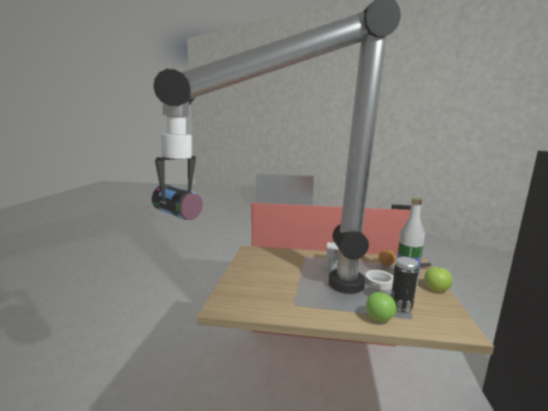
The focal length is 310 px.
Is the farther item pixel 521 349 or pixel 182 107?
pixel 521 349

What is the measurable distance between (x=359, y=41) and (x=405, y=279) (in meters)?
0.676

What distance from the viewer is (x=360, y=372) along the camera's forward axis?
5.012ft

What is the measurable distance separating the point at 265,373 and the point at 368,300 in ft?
2.953

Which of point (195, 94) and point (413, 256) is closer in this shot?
point (195, 94)

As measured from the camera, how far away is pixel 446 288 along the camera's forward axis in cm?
99.7

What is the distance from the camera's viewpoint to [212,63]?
0.825 metres

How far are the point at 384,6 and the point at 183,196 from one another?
733mm

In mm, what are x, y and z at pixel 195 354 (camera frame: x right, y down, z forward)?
(-411, 783, 1628)

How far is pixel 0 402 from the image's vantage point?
1347mm

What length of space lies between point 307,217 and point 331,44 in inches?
35.17

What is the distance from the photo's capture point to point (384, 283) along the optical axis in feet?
3.372

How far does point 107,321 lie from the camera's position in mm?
1888

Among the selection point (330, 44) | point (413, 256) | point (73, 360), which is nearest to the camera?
point (330, 44)

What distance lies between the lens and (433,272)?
1.012m

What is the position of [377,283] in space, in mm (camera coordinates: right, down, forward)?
(344, 261, 1034)

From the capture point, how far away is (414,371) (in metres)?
1.536
